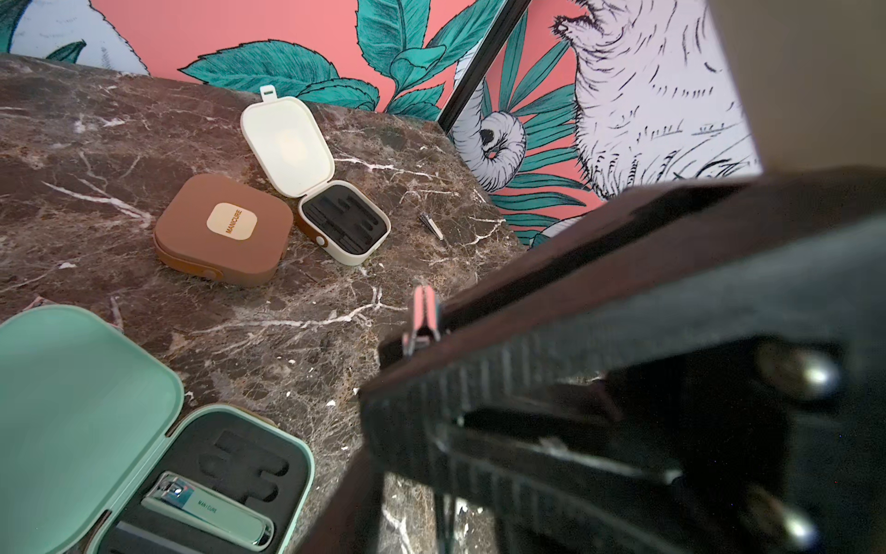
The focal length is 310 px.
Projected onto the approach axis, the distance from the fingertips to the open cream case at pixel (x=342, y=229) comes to 330 mm.
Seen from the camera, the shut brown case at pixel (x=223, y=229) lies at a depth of 313 mm.
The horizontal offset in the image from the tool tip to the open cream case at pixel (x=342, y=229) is 124 mm left.
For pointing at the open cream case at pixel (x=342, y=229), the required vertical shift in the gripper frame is down.
